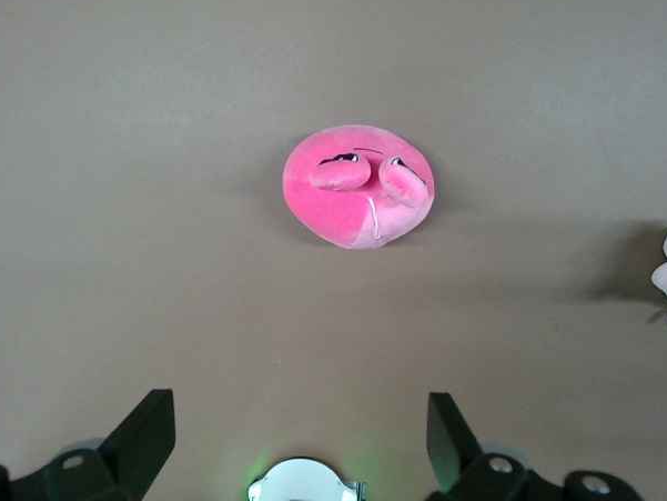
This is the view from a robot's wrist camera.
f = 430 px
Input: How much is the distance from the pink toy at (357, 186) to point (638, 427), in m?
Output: Approximately 0.60 m
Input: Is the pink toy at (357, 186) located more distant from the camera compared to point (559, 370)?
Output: No
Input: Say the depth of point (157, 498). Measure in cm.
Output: Approximately 73 cm
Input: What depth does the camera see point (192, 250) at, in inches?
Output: Approximately 25 in
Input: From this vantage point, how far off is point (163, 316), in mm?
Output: Approximately 651 mm
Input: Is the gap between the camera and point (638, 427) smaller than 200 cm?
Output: Yes
